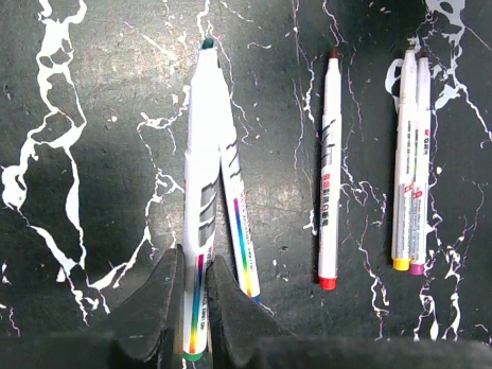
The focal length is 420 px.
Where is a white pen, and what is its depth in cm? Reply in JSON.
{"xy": [330, 183], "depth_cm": 22.9}
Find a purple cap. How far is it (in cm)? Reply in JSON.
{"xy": [415, 268], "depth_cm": 25.4}
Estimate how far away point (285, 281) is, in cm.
24.4
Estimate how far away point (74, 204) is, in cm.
20.5
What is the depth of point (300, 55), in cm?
22.1
